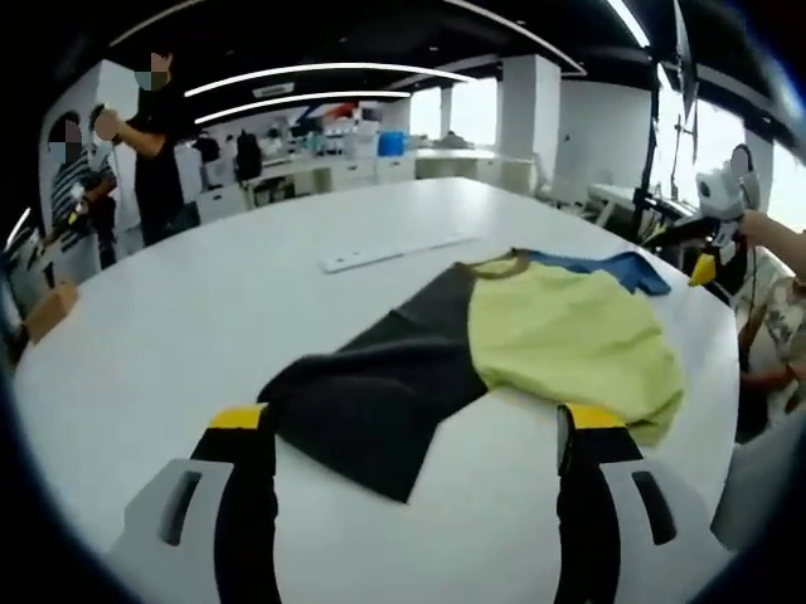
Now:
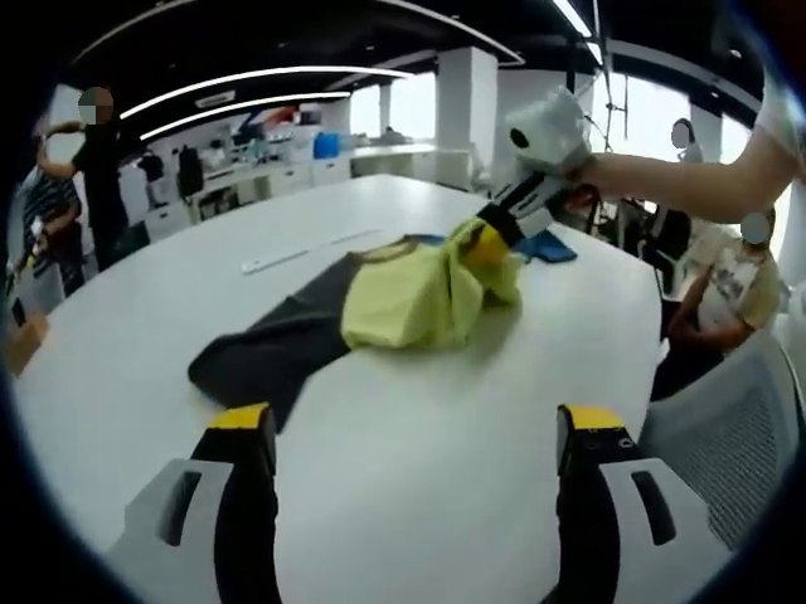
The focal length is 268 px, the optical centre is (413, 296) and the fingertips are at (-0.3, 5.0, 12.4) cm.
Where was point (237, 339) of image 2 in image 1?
[329, 364]
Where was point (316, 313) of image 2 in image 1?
[434, 339]
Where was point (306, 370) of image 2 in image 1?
[435, 416]
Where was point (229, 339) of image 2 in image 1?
[318, 363]
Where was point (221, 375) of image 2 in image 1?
[310, 418]
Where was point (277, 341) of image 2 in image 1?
[387, 373]
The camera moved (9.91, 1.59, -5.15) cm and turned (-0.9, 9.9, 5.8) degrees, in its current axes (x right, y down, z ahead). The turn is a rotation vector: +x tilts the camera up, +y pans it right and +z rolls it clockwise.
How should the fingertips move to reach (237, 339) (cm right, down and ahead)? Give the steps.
Match in image 1: (329, 364)
Lens distortion: too large to triangulate
Depth by eye: about 25.6 cm
Right of the camera: about -20.2 cm
Down from the camera: about 4.9 cm
From the fingertips = (right, down, depth) - fingertips = (-20.2, 4.9, 25.6) - (-0.3, 5.0, 12.4) = (-19.9, -0.1, 13.2) cm
Would the fingertips close on that exact spot? no
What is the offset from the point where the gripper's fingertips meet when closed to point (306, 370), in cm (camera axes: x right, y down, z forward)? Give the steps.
Match in image 1: (435, 416)
Lens distortion: too large to triangulate
Depth by eye: about 24.2 cm
Right of the camera: about -10.6 cm
Down from the camera: about 7.4 cm
From the fingertips = (right, down, depth) - fingertips = (-10.6, 7.4, 24.2) - (-0.3, 5.0, 12.4) = (-10.3, 2.4, 11.8) cm
Would the fingertips close on that exact spot? no
